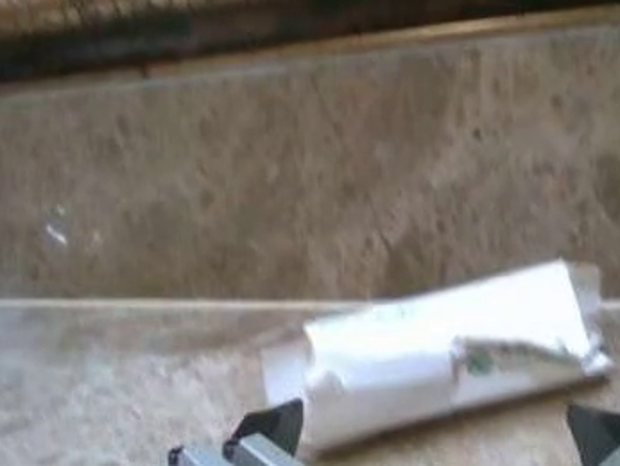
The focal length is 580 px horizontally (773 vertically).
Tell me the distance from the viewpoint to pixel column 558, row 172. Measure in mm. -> 315 mm or so.
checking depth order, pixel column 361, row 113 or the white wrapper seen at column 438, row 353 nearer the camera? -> The white wrapper seen at column 438, row 353 is in front.
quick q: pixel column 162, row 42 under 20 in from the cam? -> Yes
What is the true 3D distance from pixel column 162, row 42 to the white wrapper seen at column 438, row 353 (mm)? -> ~240 mm
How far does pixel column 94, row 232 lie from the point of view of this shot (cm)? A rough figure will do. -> It's roughly 46 cm from the lens.
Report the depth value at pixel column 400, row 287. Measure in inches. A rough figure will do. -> 15 in from the camera.
